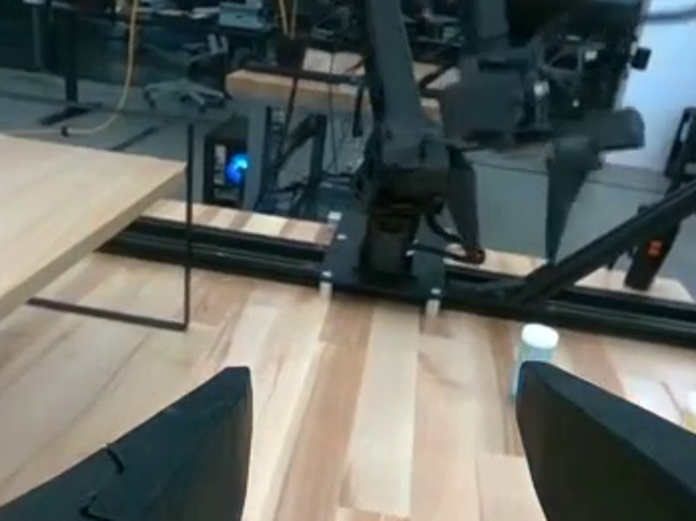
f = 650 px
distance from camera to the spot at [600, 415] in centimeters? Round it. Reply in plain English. Looking through the camera, the spot at [600, 415] is about 8 centimetres away.
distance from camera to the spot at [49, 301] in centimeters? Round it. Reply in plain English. Looking through the camera, the spot at [49, 301] is about 57 centimetres away.
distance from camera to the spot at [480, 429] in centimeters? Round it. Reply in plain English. Looking through the camera, the spot at [480, 429] is about 48 centimetres away.
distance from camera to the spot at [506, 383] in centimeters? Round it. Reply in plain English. Looking through the camera, the spot at [506, 383] is about 54 centimetres away.
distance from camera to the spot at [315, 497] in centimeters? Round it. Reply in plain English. Looking through the camera, the spot at [315, 497] is about 39 centimetres away.
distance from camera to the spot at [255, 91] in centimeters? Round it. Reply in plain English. Looking through the camera, the spot at [255, 91] is about 195 centimetres away.
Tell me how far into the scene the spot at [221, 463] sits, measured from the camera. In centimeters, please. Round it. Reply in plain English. The spot at [221, 463] appears at a camera distance of 8 centimetres.
